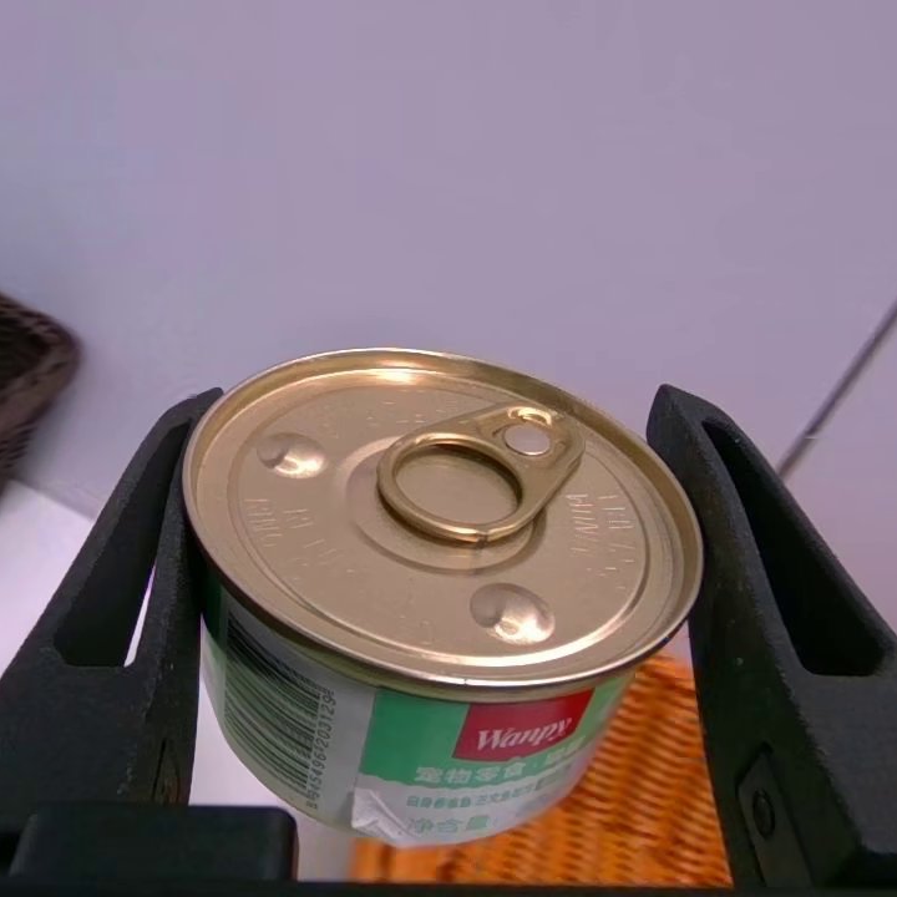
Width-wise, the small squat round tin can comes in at 58 mm.
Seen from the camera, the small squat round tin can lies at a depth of 91 mm.
